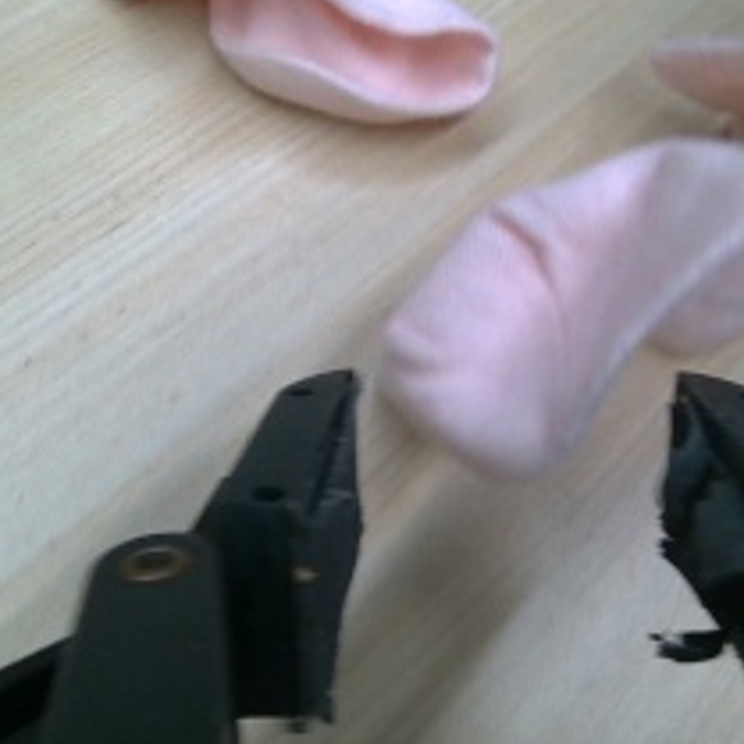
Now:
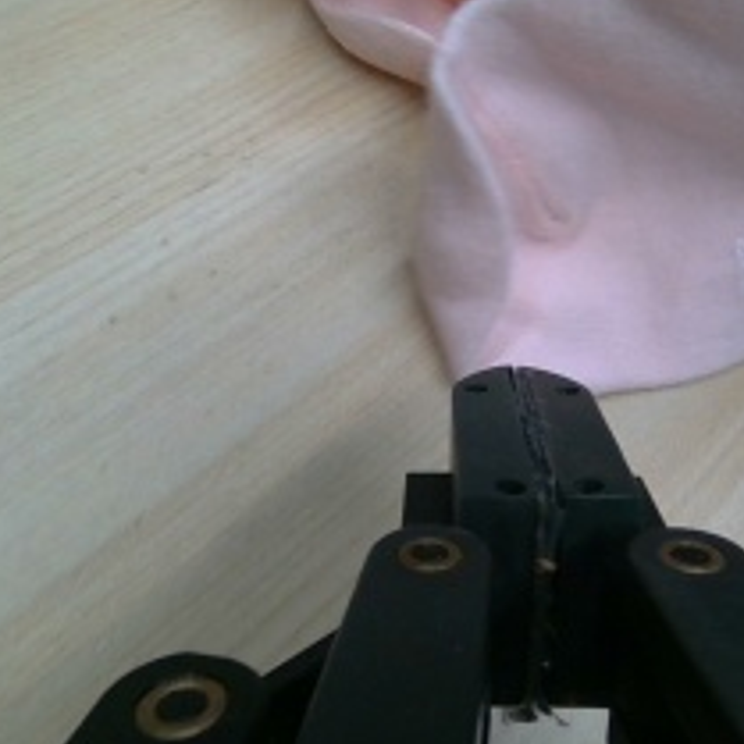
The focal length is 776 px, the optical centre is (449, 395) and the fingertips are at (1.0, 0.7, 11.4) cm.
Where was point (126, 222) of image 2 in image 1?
[40, 268]
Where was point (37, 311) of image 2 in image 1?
out of view
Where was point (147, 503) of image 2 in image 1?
[60, 529]
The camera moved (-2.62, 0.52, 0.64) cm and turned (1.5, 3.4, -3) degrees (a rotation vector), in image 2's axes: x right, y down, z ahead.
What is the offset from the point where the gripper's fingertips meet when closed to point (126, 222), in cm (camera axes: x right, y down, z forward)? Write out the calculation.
In image 1: (40, 268)
Lens distortion: small
Corrected for the turn = (40, 268) rotated by (-1.5, -3.4, 3) degrees = (-12, 262)
Disparity in x = -12 − 126 = -138 px
Pixels from centre = -12 − 449 = -461 px
Depth = (focal length × move right − pixels from centre × move ahead) / disparity = (776 × (-2.62) − (-461) × 0.64) / (-138) = (-2033.12 − (-295.04)) / (-138) = -1738.08 / (-138) = 12.6 cm
Right of the camera = (x − centre x) × depth / focal length = (126 − 449) × 12.6 / 776 = -5.2 cm
Down from the camera = (y − centre y) × depth / focal length = (222 − 395) × 12.6 / 776 = -2.8 cm
From the fingertips = (right, down, depth) − fingertips = (-5.2, -2.8, 12.6) − (1.0, 0.7, 11.4) = (-6.2, -3.5, 1.2) cm
Between the fingers? no
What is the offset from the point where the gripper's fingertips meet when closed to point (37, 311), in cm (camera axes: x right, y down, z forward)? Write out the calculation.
In image 1: out of view, so can't triangulate
Depth by eye ≈ 11.6 cm
Right of the camera = (x − centre x) × depth / focal length = (37 − 449) × 11.6 / 776 = -6.2 cm
Down from the camera = (y − centre y) × depth / focal length = (311 − 395) × 11.6 / 776 = -1.3 cm
From the fingertips = (right, down, depth) − fingertips = (-6.2, -1.3, 11.6) − (1.0, 0.7, 11.4) = (-7.2, -2.0, 0.2) cm
Between the fingers? no
